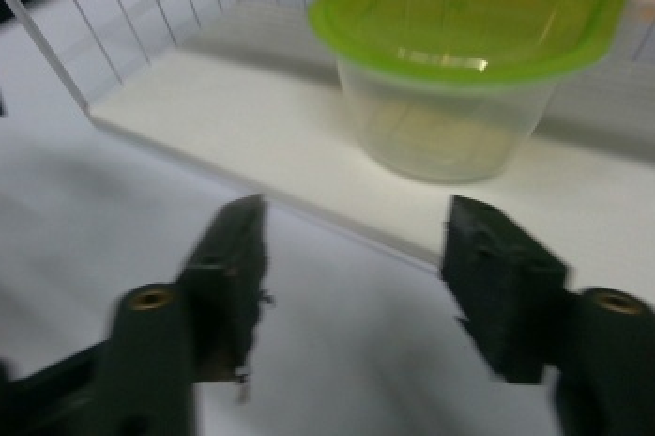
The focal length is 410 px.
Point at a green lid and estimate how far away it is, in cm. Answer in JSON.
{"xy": [374, 15], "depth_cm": 15.7}
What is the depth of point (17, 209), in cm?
21.5
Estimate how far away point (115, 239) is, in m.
0.19
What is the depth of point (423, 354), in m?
0.14
